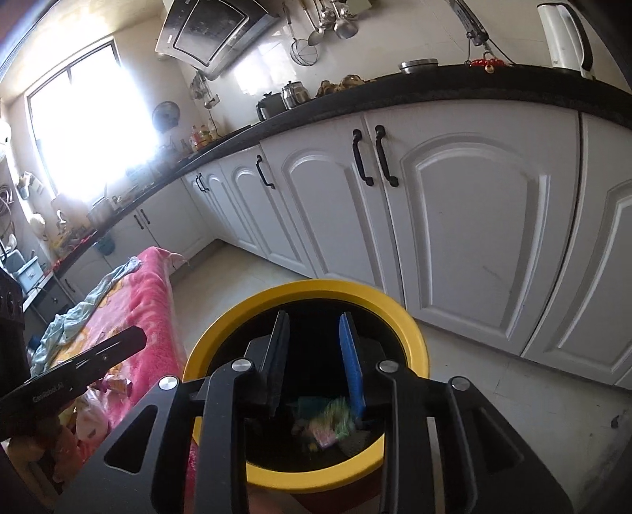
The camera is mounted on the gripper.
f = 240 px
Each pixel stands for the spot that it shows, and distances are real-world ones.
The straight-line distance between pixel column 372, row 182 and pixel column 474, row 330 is 46.9 centimeters.
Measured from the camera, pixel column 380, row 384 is 7.2 centimeters away.
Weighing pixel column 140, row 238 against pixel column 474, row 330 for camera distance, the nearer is pixel column 474, row 330.
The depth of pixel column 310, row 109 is 44.7 centimeters.
